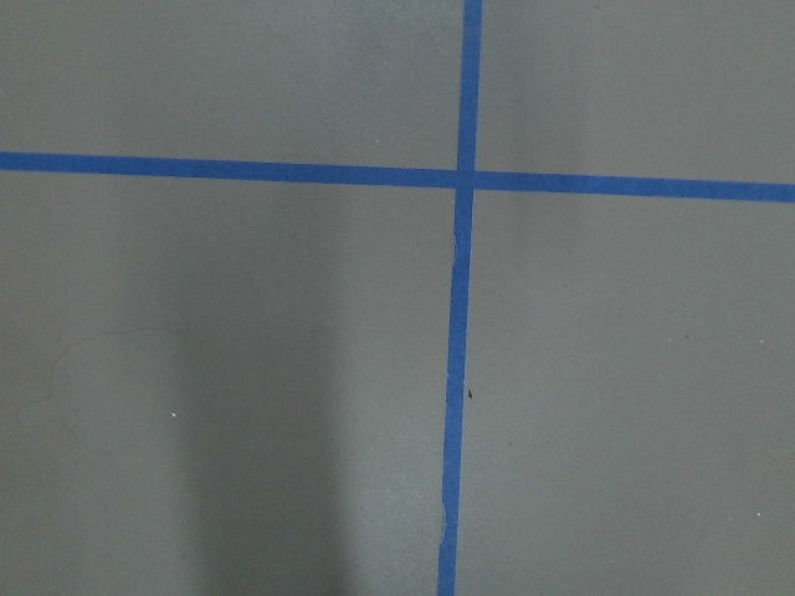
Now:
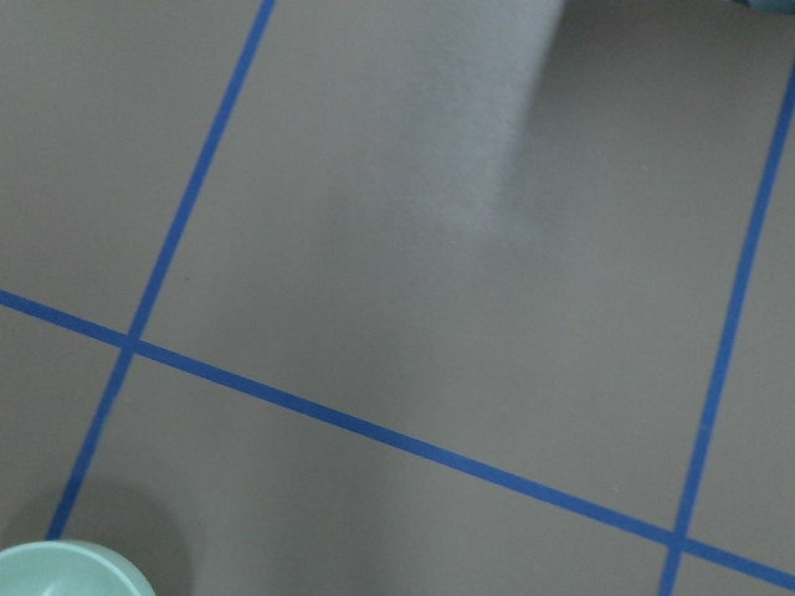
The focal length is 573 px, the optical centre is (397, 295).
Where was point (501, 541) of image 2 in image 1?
[274, 248]
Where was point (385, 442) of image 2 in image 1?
[102, 174]
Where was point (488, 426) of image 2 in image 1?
[220, 117]
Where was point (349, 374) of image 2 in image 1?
[32, 105]
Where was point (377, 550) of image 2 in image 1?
[133, 300]
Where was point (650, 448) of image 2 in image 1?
[425, 85]
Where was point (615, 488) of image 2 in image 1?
[394, 146]
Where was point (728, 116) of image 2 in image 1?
out of view
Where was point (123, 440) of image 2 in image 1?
out of view
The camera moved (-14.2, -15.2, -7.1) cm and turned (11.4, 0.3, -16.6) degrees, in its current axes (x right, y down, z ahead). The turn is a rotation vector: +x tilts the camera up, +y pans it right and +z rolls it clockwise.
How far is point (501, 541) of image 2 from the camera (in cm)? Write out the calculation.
In image 1: (274, 248)
Lens distortion: small
Without the rotation = (274, 248) rotated by (-11.4, -0.3, 16.6) degrees = (273, 327)
Shift in x = 273 − 501 = -228 px
Pixels from centre = 273 − 397 = -124 px
Depth = (focal length × move right − pixels from centre × move ahead) ÷ shift = (573 × (-14.2) − (-124) × (-7.1)) ÷ (-228) = (-8136.6 − 880.4) ÷ (-228) = -9017 ÷ (-228) = 39.5 cm
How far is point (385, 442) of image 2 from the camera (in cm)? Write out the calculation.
In image 1: (102, 174)
Lens distortion: small
Without the rotation = (102, 174) rotated by (-11.4, -0.3, 16.6) degrees = (138, 212)
Shift in x = 138 − 385 = -247 px
Pixels from centre = 138 − 397 = -259 px
Depth = (focal length × move right − pixels from centre × move ahead) ÷ shift = (573 × (-14.2) − (-259) × (-7.1)) ÷ (-247) = (-8136.6 − 1838.9) ÷ (-247) = -9975.5 ÷ (-247) = 40.4 cm
